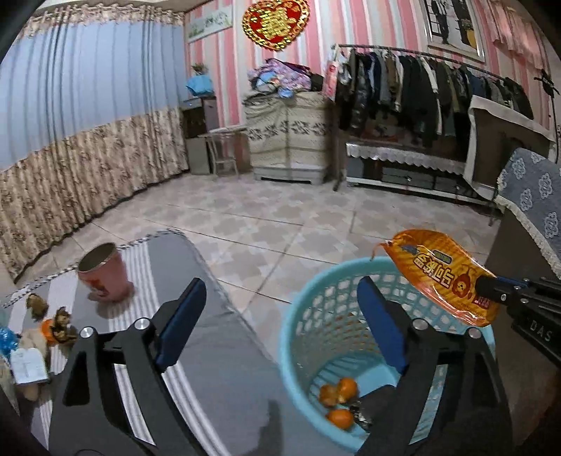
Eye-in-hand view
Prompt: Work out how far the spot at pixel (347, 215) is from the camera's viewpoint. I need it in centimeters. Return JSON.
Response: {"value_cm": 143.9}

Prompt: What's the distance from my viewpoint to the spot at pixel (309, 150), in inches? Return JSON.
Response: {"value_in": 72.6}

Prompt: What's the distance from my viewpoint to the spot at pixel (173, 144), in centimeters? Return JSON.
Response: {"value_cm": 248.9}

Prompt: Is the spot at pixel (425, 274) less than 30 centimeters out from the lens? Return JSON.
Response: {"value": true}

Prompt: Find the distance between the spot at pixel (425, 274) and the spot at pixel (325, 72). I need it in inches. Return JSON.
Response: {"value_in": 72.1}

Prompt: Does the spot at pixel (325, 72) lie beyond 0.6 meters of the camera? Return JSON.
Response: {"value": true}

